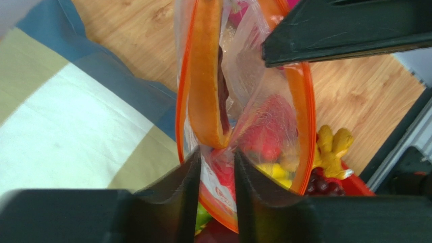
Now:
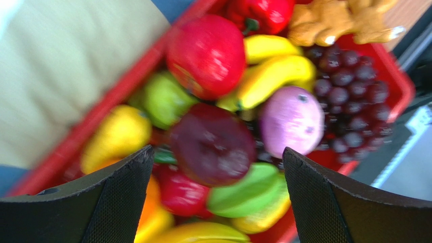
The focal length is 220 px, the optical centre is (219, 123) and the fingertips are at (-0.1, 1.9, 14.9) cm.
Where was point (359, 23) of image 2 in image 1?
[325, 163]
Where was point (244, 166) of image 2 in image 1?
out of view
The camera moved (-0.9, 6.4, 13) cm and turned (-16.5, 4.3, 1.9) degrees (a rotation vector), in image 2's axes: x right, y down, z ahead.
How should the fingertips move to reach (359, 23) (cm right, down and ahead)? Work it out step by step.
Same point in image 1: (325, 163)
Lens distortion: small
Corrected for the turn = (325, 163) rotated by (16.5, -4.3, -1.9) degrees = (305, 96)
Parallax in y = 96 - 23 = 73 px
Pixels from centre = 96 - 123 = -27 px
Depth = (focal length · move down - pixels from centre · move ahead) / parallax = (220 · 6.4 - (-27) · 13) / 73 = (1408 - (-351)) / 73 = 1759 / 73 = 24.1 cm
Right of the camera ≈ 15.6 cm
Down from the camera ≈ -11.1 cm
Offset = (right, down, depth) - fingertips = (15.6, -11.1, 24.1) - (-0.1, 1.9, 14.9) = (15.7, -13.0, 9.2) cm
Between the fingers? no
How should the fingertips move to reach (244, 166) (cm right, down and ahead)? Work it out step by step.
Same point in image 1: out of view, so can't triangulate
Depth by eye ≈ 19.8 cm
Right of the camera = (x - centre x) · depth / focal length = (244 - 219) · 19.8 / 220 = 2.2 cm
Down from the camera = (y - centre y) · depth / focal length = (166 - 123) · 19.8 / 220 = 3.9 cm
Offset = (right, down, depth) - fingertips = (2.2, 3.9, 19.8) - (-0.1, 1.9, 14.9) = (2.3, 2.0, 4.9) cm
Between the fingers? no
